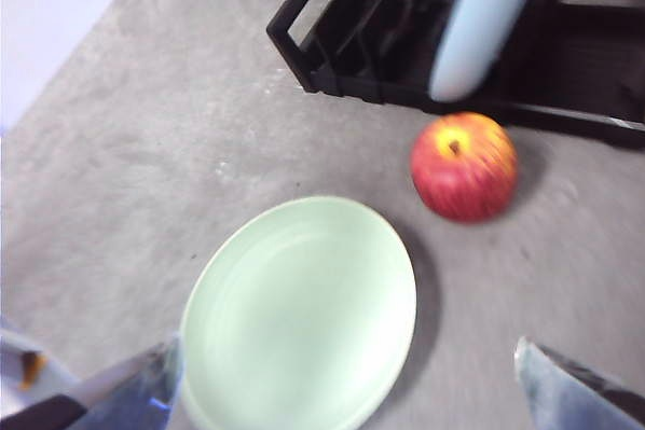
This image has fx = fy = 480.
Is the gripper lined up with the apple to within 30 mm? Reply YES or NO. NO
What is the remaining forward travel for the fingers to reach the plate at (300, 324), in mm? 225 mm
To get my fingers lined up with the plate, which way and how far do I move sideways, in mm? 42 mm left
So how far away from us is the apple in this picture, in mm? 314 mm
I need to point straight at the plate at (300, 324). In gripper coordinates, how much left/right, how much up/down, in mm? 42 mm left, then 118 mm down
